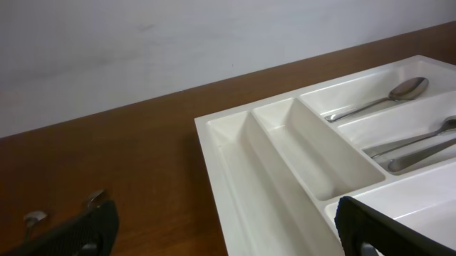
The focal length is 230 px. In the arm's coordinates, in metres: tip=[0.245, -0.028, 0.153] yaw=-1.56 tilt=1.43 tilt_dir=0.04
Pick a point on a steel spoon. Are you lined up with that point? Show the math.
Steel spoon: pixel (401, 163)
Where the gripper would land if lowered straight down: below the image
Offset right in the image ≈ 0.197 m
Offset up in the image ≈ 0.158 m
Image right, in the arm's axes = (cos(yaw), sin(yaw)) = (cos(-1.56), sin(-1.56)) = (0.011, -1.000)
Image up, in the arm's axes = (-sin(yaw), cos(yaw)) = (1.000, 0.011)
Move = offset right × image right + offset up × image up = 0.197 × (0.011, -1.000) + 0.158 × (1.000, 0.011) = (0.160, -0.195) m
Target = tip + move = (0.245, -0.028) + (0.160, -0.195) = (0.405, -0.223) m
Distance to move = √(0.160² + (-0.195)²) = 0.252 m
Lined up (within 0.02 m)? 0.252 ≥ 0.02, so no
